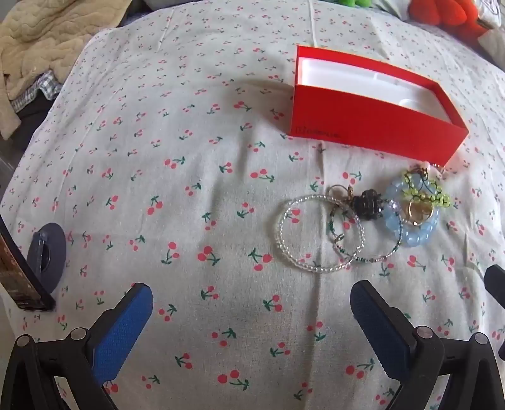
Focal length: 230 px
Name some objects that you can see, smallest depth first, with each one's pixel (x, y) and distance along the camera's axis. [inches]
light blue bead bracelet: [413, 236], 6.0 in
red cardboard box: [345, 98], 6.3 in
gold ring: [416, 222], 6.3 in

